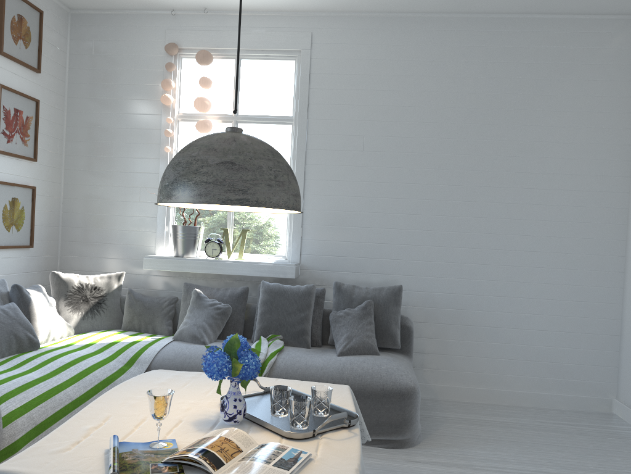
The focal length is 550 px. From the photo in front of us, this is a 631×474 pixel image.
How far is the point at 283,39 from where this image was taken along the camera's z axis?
538cm

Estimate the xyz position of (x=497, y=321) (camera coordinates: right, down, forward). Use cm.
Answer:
(174, 71, 522)

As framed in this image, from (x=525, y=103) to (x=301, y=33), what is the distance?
2267 mm

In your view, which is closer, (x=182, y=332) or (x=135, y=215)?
(x=182, y=332)

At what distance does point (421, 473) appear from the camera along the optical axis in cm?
353

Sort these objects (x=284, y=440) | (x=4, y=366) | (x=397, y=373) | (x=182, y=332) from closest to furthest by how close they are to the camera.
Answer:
(x=284, y=440) → (x=4, y=366) → (x=397, y=373) → (x=182, y=332)

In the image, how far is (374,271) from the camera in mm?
5330

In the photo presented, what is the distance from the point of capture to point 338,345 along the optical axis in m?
4.54

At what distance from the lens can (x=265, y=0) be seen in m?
5.14

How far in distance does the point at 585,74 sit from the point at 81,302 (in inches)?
201

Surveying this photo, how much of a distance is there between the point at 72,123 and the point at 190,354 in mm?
2919

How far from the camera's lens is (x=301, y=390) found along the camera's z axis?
276 centimetres

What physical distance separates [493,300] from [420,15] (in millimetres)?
2813

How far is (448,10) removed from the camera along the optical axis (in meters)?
5.13

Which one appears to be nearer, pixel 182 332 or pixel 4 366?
pixel 4 366

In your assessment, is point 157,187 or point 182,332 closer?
point 182,332

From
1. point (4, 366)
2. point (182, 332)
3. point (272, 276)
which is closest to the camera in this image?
point (4, 366)

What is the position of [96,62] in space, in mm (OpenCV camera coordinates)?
(-2242, -1883, 5592)

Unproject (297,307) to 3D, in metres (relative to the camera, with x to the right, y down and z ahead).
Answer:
(-0.15, 0.52, 4.77)

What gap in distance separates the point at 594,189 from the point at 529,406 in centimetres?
213

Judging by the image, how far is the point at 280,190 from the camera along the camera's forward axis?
205 centimetres

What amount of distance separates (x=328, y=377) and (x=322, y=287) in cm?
114

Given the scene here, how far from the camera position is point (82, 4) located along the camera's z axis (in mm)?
5435
